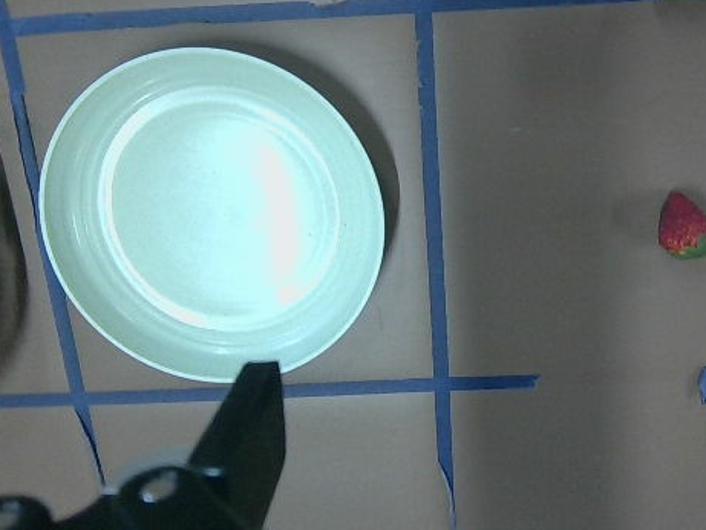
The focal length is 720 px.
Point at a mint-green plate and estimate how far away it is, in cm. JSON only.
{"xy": [212, 212], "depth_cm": 42.8}
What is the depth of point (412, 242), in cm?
43.8
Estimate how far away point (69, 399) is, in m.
0.470
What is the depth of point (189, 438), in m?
0.478
